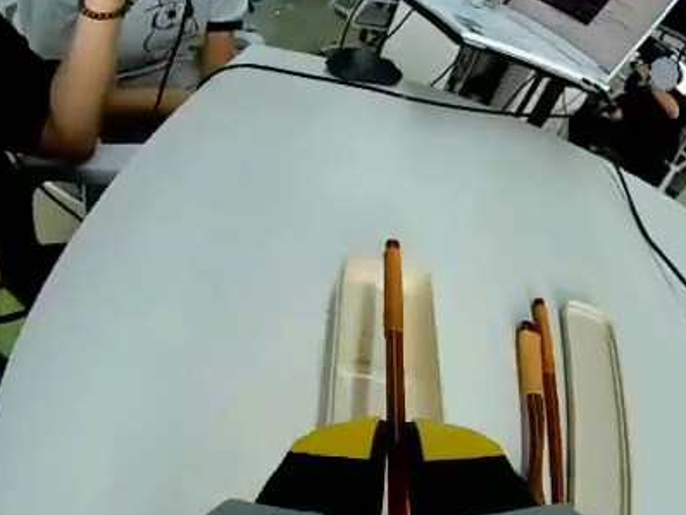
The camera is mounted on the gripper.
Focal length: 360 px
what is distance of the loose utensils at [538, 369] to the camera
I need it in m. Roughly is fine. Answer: 0.19
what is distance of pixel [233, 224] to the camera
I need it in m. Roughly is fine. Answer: 0.23
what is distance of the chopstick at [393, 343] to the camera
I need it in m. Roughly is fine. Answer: 0.15
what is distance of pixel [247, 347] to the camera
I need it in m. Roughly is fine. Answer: 0.18
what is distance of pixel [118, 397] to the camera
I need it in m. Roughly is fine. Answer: 0.14
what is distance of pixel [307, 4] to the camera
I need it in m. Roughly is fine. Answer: 3.33
